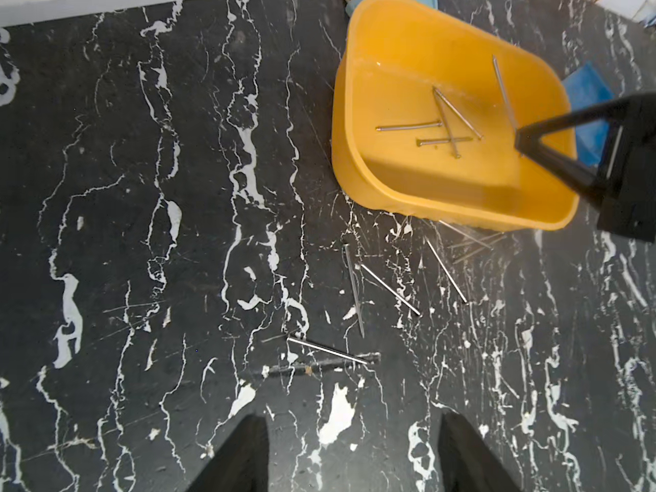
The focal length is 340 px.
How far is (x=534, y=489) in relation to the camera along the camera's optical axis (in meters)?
0.314

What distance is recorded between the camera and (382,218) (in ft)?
0.999

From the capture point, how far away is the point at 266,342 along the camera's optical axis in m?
0.257

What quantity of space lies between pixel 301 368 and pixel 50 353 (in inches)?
6.01

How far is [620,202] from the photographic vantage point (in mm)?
185

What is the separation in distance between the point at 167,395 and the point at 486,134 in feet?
1.186

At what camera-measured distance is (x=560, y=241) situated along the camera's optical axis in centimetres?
37.6

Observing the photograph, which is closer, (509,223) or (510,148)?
(509,223)

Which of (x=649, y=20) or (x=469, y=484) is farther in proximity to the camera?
(x=649, y=20)

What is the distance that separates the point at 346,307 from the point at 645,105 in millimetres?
228

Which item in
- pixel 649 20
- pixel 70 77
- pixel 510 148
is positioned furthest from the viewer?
pixel 649 20

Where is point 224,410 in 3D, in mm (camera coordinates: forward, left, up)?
(242, 69, -105)

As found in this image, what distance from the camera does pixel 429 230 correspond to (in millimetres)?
319

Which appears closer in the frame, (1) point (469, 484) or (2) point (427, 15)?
(1) point (469, 484)

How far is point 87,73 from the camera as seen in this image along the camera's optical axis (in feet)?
0.811

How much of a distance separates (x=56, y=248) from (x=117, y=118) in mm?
90

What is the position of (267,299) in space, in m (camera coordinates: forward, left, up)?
(0.262, 0.044, -0.037)

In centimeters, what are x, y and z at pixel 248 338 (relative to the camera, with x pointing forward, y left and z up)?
(25.4, 5.6, -6.2)

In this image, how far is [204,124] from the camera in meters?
0.267

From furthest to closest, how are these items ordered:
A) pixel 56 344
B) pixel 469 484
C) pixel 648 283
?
pixel 648 283 > pixel 56 344 > pixel 469 484

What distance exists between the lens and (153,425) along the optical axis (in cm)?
22.9

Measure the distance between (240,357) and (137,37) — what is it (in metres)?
0.231

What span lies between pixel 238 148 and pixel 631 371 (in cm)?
49.5
